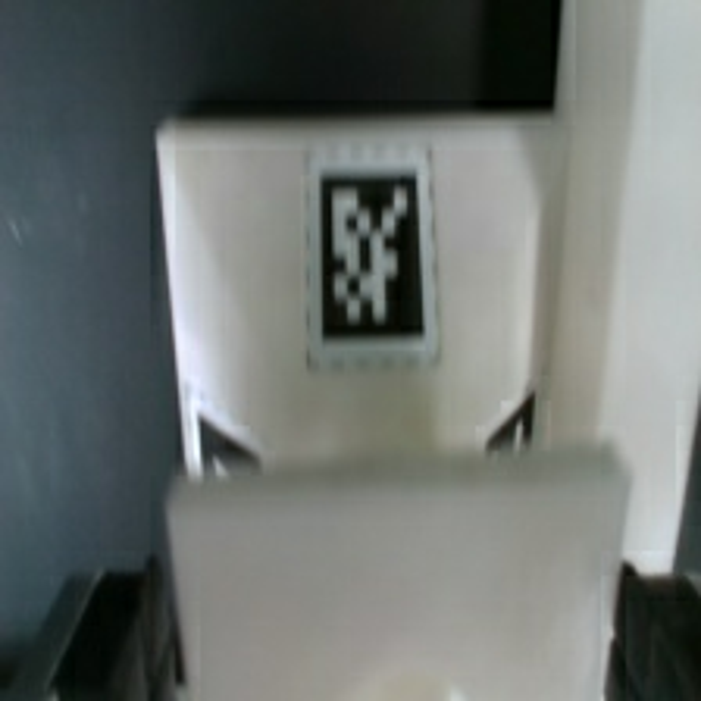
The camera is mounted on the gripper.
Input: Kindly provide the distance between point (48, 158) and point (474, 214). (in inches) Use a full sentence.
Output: Point (474, 214) lies at a distance from point (48, 158) of about 3.6 inches.
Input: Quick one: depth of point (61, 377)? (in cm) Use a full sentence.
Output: Point (61, 377) is at a depth of 11.8 centimetres.
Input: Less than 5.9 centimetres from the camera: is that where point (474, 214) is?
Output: No
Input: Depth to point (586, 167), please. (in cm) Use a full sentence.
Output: Measured from the camera, point (586, 167) is 9.7 centimetres away.
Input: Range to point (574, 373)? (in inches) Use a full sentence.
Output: Along the camera's viewing axis, point (574, 373) is 4.0 inches out.
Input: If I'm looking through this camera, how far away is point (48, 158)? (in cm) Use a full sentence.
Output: The range from the camera to point (48, 158) is 10.7 centimetres.
